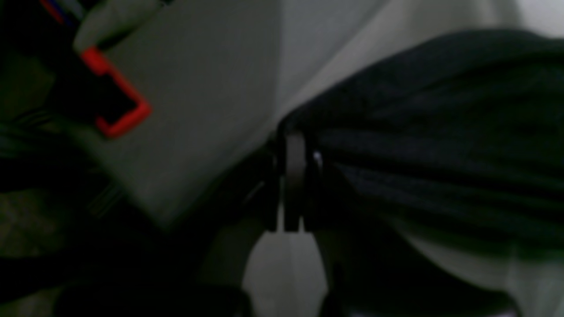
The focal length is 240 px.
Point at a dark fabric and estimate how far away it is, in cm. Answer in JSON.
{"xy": [435, 129], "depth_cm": 16.5}
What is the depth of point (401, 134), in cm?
16.2
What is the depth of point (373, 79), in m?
0.16
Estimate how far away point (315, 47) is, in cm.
16.7
